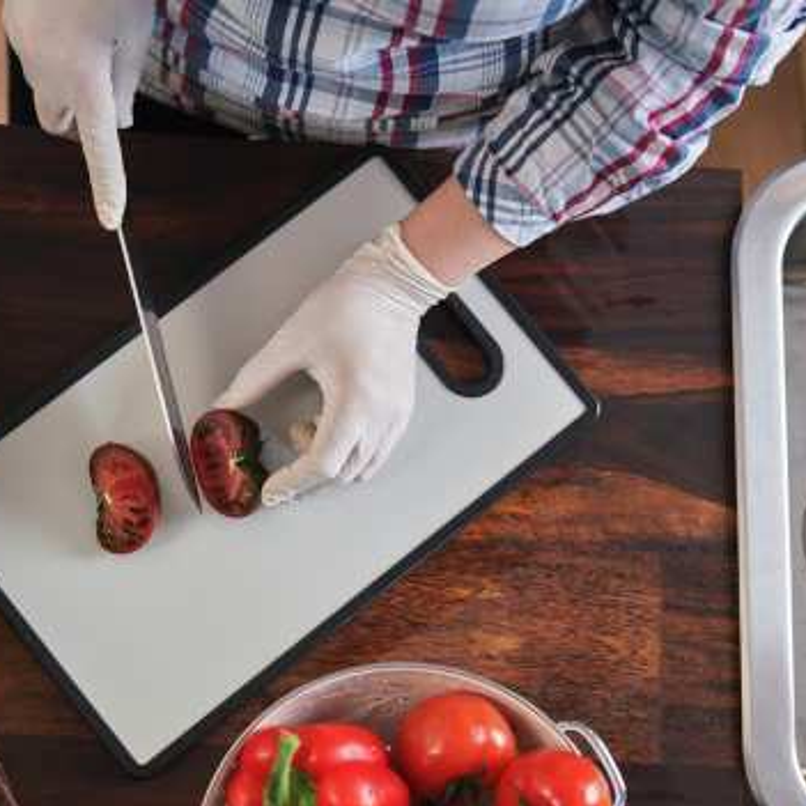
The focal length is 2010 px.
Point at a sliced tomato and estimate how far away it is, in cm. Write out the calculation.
Position in the image: (122, 499)
Opposite edges: (115, 444), (129, 549)
Size in pixels = √((129 − 115)² + (549 − 444)²) = 106 px
Actual size ≈ 6.6 cm
Depth = focal length × actual size ÷ size in pixels = 2010 × 6.6 ÷ 106 = 125.2 cm
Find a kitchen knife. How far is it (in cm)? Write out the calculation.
Position in the image: (161, 375)
Opposite edges: (120, 226), (198, 508)
Size in pixels = √((198 − 120)² + (508 − 226)²) = 293 px
Actual size ≈ 18.3 cm
Depth = focal length × actual size ÷ size in pixels = 2010 × 18.3 ÷ 293 = 125.5 cm
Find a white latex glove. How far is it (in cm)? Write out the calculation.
Position in the image: (347, 363)
Opposite edges: (290, 499), (398, 226)
Size in pixels = √((398 − 290)² + (499 − 226)²) = 294 px
Actual size ≈ 18.4 cm
Depth = focal length × actual size ÷ size in pixels = 2010 × 18.4 ÷ 294 = 125.8 cm
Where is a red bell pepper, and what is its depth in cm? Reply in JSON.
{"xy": [315, 802], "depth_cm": 109.8}
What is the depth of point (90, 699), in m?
1.245
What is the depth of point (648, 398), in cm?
128.2
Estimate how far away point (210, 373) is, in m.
1.292
